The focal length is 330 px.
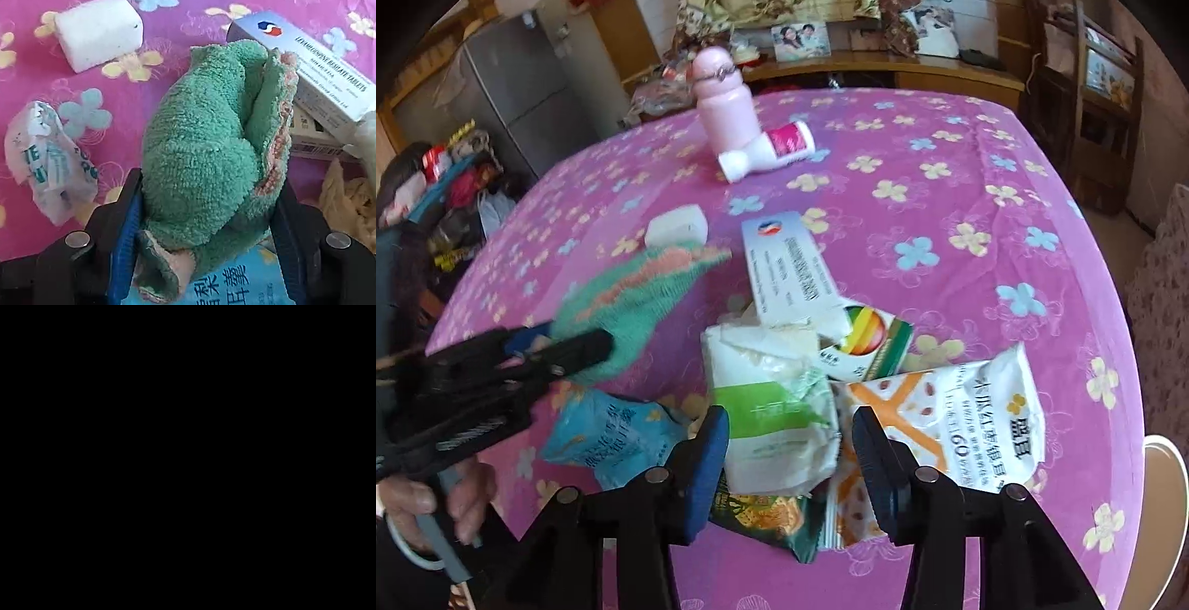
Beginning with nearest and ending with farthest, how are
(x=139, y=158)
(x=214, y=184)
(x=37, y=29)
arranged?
1. (x=214, y=184)
2. (x=139, y=158)
3. (x=37, y=29)

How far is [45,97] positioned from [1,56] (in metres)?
0.062

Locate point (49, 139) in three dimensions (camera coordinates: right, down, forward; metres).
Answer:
(-0.075, -0.005, 0.168)

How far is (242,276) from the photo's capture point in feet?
0.519

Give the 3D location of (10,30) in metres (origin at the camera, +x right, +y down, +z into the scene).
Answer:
(-0.153, -0.097, 0.238)

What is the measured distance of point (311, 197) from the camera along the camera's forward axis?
20.5 centimetres

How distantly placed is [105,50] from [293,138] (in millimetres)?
142

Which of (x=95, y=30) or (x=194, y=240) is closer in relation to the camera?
(x=194, y=240)

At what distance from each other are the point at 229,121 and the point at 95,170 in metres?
0.104

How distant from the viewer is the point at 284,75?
12.7 centimetres

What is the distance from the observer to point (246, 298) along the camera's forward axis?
0.508ft

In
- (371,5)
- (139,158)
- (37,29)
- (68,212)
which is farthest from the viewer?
(371,5)

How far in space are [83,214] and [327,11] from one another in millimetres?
307

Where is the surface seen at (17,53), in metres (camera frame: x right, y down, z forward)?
(-0.136, -0.073, 0.228)

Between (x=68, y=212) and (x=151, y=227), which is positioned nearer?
(x=151, y=227)

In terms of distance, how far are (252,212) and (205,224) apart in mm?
16

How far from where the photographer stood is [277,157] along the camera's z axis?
11.4cm

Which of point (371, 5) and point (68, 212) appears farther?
point (371, 5)

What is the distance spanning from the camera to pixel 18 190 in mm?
182

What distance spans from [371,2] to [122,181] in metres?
0.365

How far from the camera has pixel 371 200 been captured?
158 millimetres

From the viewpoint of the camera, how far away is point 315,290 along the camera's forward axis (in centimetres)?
6.9

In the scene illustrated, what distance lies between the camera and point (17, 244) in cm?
16.8
